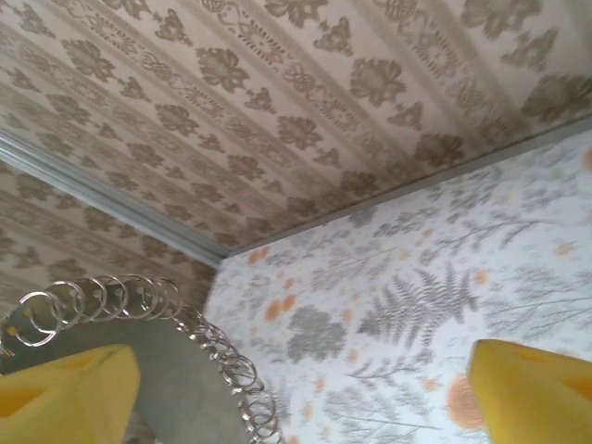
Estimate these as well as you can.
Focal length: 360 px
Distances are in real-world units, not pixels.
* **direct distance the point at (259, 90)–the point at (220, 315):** 49 cm
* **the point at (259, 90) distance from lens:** 48 cm
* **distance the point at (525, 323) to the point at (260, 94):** 40 cm
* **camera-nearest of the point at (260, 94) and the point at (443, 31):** the point at (443, 31)
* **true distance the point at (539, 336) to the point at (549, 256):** 8 cm
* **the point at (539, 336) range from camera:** 31 cm
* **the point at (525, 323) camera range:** 32 cm
